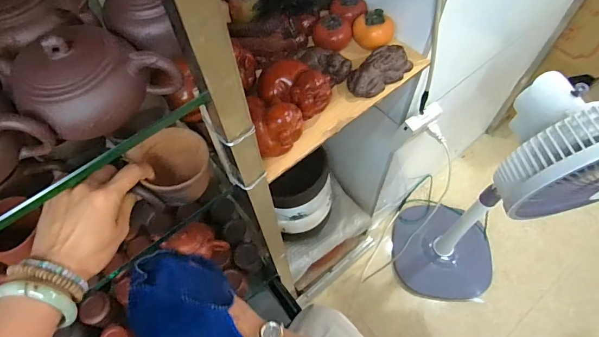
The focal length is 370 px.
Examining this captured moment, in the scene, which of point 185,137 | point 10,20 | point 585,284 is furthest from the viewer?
point 585,284

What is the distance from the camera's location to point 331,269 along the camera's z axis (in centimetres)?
113.5

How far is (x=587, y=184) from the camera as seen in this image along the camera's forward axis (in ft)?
1.644

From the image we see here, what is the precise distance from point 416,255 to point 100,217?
1.021 m

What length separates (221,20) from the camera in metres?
0.260

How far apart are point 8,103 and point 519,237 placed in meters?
1.363

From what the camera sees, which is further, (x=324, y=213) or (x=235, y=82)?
(x=324, y=213)

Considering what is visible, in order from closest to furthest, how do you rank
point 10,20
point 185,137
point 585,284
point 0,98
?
point 0,98 → point 10,20 → point 185,137 → point 585,284

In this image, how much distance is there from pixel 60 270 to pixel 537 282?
1.284 m

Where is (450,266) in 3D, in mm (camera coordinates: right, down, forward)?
(480, 309, 1179)

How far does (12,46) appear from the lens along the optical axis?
0.325 m

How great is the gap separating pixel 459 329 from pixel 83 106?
3.829 ft

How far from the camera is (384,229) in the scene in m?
1.216

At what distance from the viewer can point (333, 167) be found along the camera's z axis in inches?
43.78

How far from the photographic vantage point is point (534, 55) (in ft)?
3.539

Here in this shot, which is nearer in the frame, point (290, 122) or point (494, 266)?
point (290, 122)

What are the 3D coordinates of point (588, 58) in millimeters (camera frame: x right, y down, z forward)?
(788, -298, 1012)

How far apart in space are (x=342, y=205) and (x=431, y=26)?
0.586 metres

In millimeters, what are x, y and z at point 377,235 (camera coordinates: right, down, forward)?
(256, 218, 1210)

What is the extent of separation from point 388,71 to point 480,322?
3.028 ft

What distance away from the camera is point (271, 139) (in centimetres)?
46.8

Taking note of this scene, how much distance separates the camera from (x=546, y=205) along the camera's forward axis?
0.555 metres

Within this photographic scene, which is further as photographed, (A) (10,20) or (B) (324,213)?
(B) (324,213)
